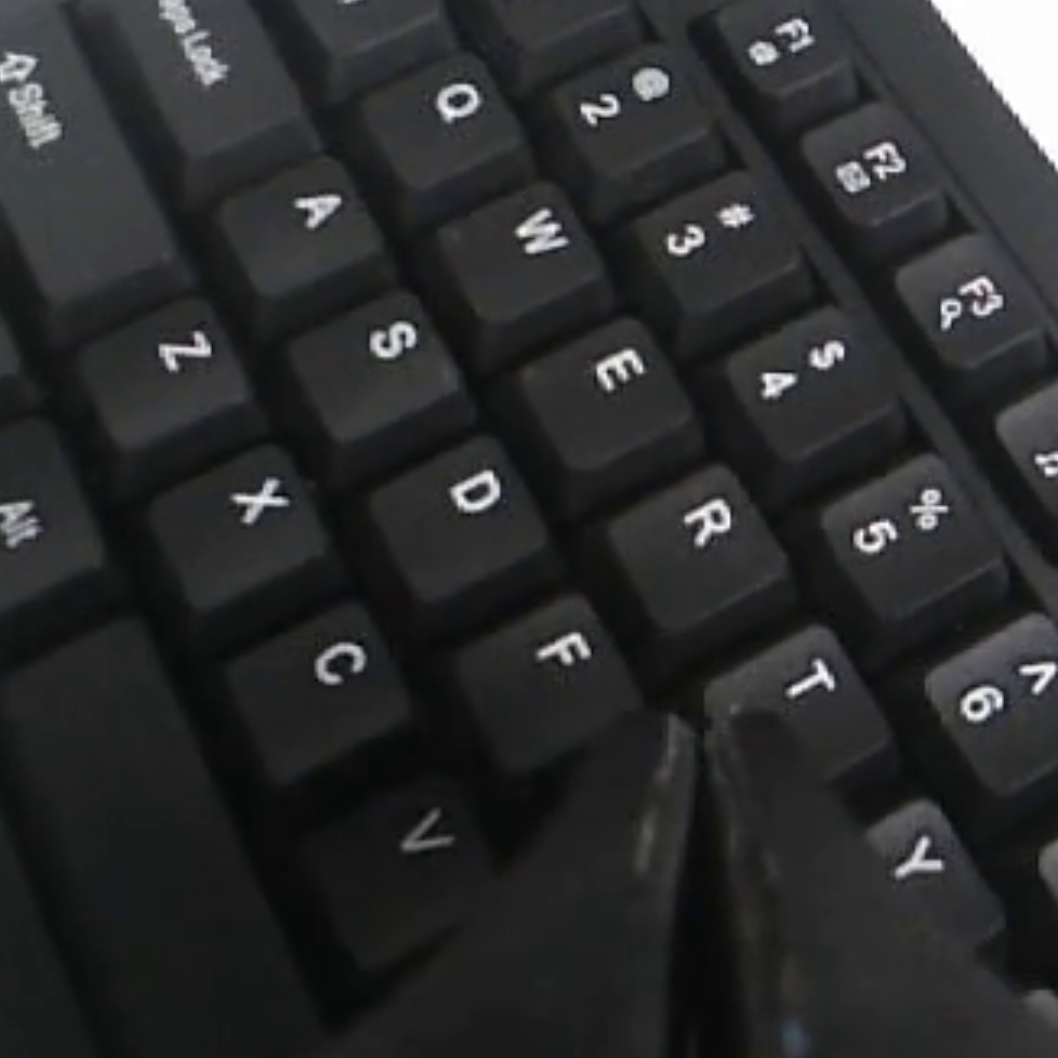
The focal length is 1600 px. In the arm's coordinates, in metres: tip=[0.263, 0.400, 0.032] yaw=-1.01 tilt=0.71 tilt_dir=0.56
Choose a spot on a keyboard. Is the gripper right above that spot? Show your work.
Keyboard: pixel (459, 303)
Going straight down, the gripper lands at: (687, 936)
Offset right in the picture ≈ -0.024 m
Offset up in the picture ≈ 0.063 m
Picture right, in the arm's axes = (cos(yaw), sin(yaw)) = (cos(-1.01), sin(-1.01)) = (0.532, -0.847)
Picture up, in the arm's axes = (-sin(yaw), cos(yaw)) = (0.847, 0.532)
Move = offset right · picture right + offset up · picture up = -0.024 · (0.532, -0.847) + 0.063 · (0.847, 0.532) = (0.041, 0.054) m
Target = tip + move = (0.263, 0.400) + (0.041, 0.054) = (0.304, 0.454) m
Length of the move = √(0.041² + 0.054²) = 0.068 m
Lined up (within 0.02 m)? 0.068 ≥ 0.02, so no
